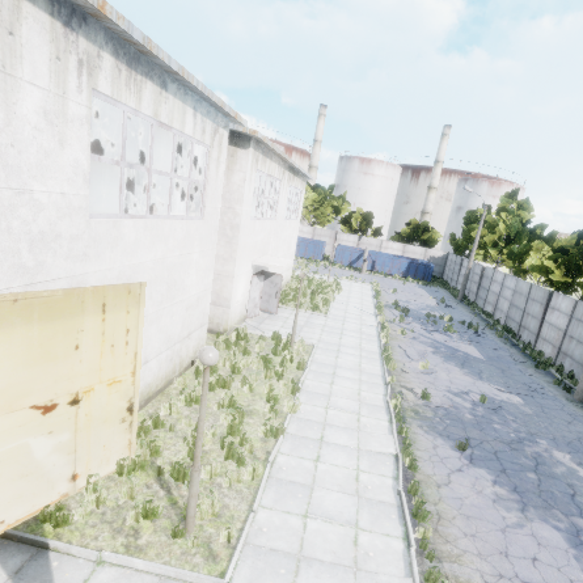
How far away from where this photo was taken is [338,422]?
11.9 m

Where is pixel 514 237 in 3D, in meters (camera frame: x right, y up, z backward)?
(21.82, 5.10, -40.46)

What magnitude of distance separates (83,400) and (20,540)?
7.51ft

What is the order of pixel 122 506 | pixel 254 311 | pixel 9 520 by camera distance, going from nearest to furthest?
pixel 9 520 < pixel 122 506 < pixel 254 311

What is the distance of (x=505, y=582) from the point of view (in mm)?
6846

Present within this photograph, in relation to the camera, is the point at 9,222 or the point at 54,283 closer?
the point at 9,222

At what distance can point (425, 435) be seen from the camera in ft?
39.0

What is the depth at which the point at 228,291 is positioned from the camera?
17702 millimetres

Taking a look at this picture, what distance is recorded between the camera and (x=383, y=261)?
4968 cm

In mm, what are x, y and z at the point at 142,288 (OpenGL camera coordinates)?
(-2721, 5, -7932)

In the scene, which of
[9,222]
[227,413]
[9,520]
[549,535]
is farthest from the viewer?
[227,413]

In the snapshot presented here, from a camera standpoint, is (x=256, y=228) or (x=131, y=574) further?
(x=256, y=228)

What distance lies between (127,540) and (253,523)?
2160 millimetres

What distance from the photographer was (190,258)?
41.6 ft

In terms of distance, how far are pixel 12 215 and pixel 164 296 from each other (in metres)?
5.34

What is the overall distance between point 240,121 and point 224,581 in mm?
12338

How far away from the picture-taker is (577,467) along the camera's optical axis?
11.3m

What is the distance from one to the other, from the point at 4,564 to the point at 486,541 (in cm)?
846

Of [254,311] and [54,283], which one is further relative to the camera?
[254,311]

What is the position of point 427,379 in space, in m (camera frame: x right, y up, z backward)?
(5.65, -3.66, -16.72)

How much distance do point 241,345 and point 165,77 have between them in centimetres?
957

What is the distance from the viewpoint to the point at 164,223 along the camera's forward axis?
35.0ft

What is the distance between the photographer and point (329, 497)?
27.9 ft
